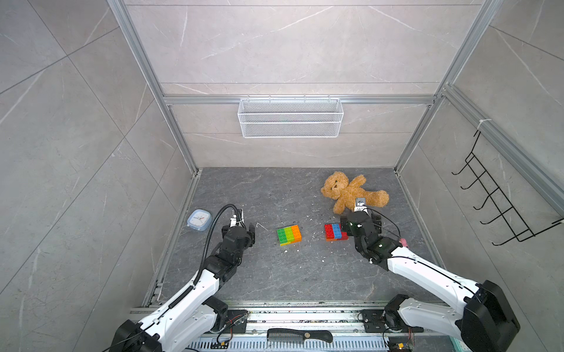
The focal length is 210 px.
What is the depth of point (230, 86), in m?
0.907
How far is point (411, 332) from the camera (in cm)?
71.9
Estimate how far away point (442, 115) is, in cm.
93.7
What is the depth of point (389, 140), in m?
1.120
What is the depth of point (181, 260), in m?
0.898
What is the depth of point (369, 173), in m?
1.216
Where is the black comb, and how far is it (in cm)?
(274, 333), 72.3 cm
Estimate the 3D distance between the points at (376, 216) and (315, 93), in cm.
57.4
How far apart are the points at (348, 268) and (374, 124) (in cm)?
68.9
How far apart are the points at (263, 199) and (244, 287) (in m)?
0.430
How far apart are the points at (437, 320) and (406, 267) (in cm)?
14.3
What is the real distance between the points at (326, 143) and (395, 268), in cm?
73.0
